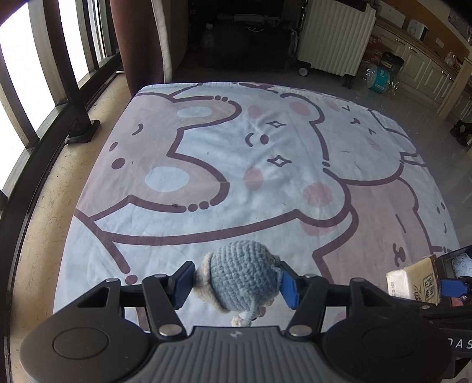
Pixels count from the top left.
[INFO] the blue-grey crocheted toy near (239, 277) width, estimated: 5.0 cm
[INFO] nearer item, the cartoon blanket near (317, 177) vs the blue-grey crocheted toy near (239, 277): The blue-grey crocheted toy
